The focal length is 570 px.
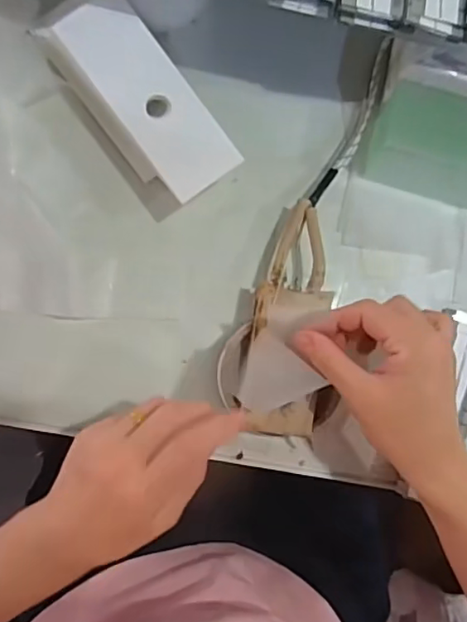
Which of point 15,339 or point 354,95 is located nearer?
point 15,339

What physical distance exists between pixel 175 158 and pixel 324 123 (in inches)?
5.20

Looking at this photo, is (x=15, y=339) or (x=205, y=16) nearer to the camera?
(x=15, y=339)

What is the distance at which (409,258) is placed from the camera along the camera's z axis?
0.45 meters

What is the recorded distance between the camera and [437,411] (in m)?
0.33

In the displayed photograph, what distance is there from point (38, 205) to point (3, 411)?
0.15 m

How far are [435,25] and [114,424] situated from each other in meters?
0.31

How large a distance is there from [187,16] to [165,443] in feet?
1.06

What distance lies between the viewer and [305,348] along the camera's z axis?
36.4 cm

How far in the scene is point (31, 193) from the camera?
407 mm

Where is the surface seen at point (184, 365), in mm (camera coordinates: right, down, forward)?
(-37, 41, 422)

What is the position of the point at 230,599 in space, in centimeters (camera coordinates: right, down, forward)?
(-0.2, 21.7, 41.8)

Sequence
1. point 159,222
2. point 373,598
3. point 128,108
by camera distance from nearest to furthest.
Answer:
point 128,108 < point 159,222 < point 373,598

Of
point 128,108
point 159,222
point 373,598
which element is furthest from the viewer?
point 373,598

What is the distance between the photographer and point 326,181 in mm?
431

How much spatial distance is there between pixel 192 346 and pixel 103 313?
6.9cm

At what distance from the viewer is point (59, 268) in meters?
0.41

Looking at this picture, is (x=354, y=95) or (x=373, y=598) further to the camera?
(x=373, y=598)

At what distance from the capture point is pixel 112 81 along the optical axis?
39.1cm

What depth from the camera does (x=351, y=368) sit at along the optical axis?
1.143ft

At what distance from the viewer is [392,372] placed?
34.0cm

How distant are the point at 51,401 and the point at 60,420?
0.01m

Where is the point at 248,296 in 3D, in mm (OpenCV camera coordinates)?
(11, -10, 432)
